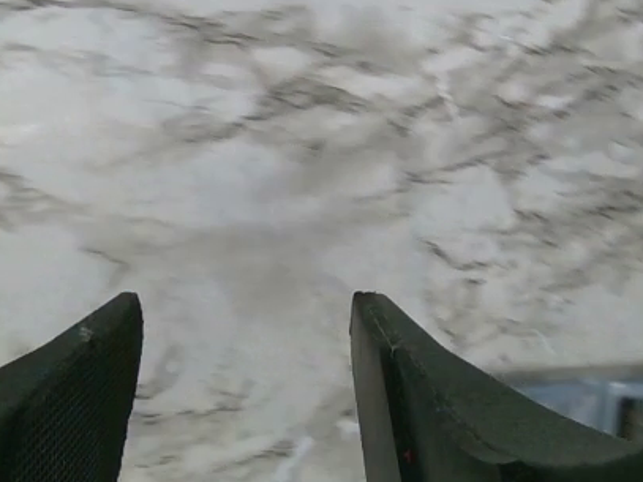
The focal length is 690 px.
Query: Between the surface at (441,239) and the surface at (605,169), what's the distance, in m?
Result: 0.078 m
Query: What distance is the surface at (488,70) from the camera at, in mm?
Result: 273 mm
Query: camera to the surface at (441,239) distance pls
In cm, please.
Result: 27.6 cm
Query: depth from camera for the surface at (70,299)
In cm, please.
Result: 24.2 cm
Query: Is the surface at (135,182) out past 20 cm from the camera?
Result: yes
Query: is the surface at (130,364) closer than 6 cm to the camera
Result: no
